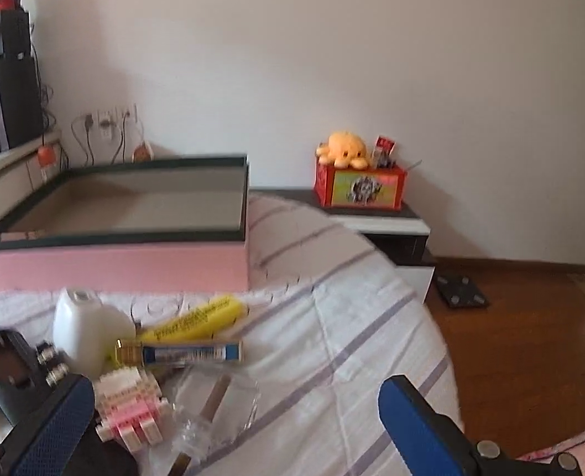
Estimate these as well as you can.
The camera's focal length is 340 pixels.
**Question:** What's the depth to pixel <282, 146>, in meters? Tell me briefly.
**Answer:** Roughly 1.400 meters from the viewpoint.

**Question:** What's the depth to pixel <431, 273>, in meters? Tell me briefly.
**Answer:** Roughly 1.265 meters from the viewpoint.

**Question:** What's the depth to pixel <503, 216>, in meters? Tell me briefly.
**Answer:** Roughly 1.661 meters from the viewpoint.

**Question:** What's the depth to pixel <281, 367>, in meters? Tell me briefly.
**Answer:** Roughly 0.212 meters from the viewpoint.

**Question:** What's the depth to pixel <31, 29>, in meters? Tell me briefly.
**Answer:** Roughly 0.960 meters from the viewpoint.

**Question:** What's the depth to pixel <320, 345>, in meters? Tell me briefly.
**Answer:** Roughly 0.232 meters from the viewpoint.

